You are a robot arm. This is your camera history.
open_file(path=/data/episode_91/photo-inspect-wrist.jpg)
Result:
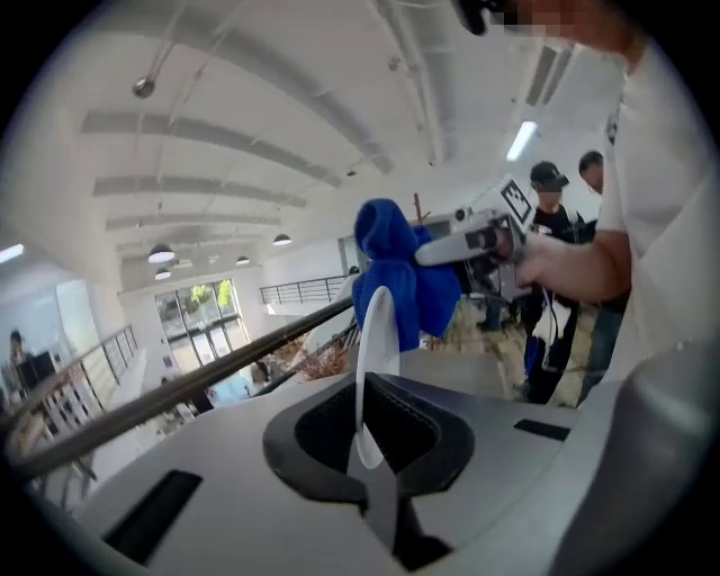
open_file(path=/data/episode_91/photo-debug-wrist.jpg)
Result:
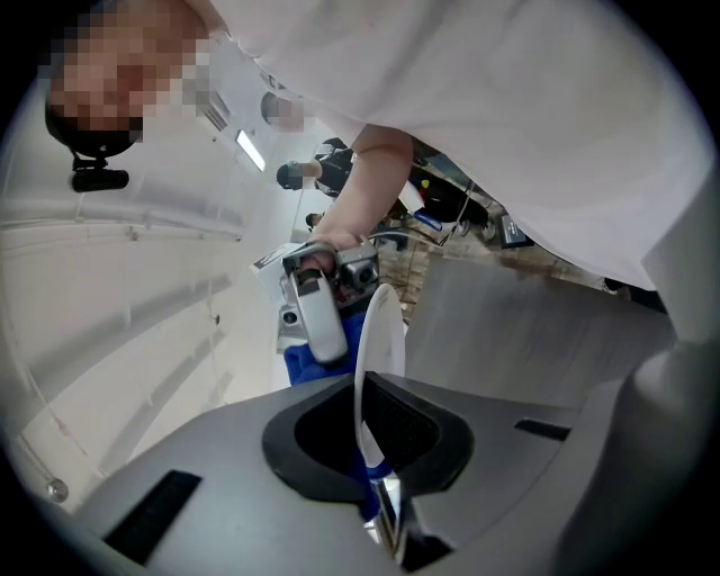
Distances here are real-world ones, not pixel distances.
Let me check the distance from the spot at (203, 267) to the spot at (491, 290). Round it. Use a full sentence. The actual distance between the spot at (203, 267) and the spot at (491, 290) is close to 13 feet.
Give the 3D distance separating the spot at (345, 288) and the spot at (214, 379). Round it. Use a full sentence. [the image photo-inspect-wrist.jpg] The vector from the spot at (345, 288) to the spot at (214, 379) has a length of 11 feet.
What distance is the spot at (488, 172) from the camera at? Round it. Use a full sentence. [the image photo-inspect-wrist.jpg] From where the picture was taken, the spot at (488, 172) is about 10 feet away.
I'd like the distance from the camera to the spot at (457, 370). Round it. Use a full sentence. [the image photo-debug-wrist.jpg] In camera coordinates, the spot at (457, 370) has a depth of 2 feet.
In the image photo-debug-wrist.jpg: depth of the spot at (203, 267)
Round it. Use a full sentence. The picture puts the spot at (203, 267) at a depth of 9 feet.
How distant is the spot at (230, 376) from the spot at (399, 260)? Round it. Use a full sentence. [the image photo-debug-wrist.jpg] A straight line from the spot at (399, 260) to the spot at (230, 376) would be 18 feet long.
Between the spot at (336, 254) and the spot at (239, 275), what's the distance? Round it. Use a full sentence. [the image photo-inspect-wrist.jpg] Taking depth into account, the spot at (336, 254) and the spot at (239, 275) are 14 feet apart.
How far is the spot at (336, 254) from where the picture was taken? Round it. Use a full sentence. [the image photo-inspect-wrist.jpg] From the lens, the spot at (336, 254) is about 17 feet away.
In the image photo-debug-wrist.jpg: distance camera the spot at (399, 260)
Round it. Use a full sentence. The distance from the camera to the spot at (399, 260) is 10 feet.
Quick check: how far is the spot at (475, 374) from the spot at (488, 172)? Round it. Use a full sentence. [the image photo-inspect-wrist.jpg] distance from the spot at (475, 374) to the spot at (488, 172) is roughly 15 feet
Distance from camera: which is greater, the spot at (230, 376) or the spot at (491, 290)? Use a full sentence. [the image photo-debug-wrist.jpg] Of the spot at (230, 376) and the spot at (491, 290), the camera is farther from the spot at (230, 376).
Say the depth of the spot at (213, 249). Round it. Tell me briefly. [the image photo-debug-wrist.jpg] The depth of the spot at (213, 249) is 9 feet.
